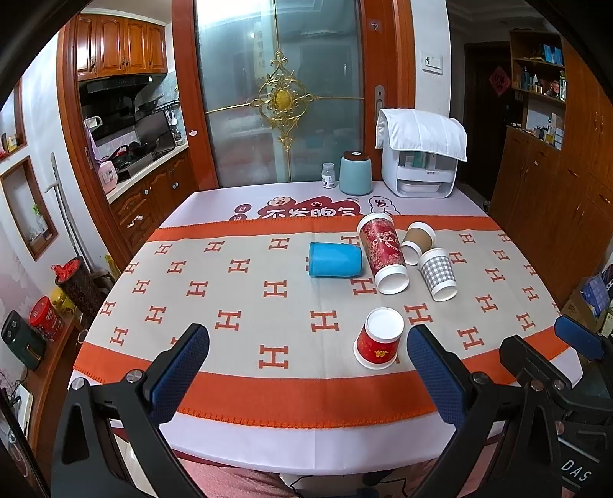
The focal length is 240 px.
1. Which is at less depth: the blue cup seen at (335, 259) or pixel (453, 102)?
the blue cup seen at (335, 259)
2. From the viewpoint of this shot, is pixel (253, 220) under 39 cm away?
no
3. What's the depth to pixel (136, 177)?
132.6 cm
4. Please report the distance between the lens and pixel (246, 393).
30.4 cm
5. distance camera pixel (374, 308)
41.4 cm
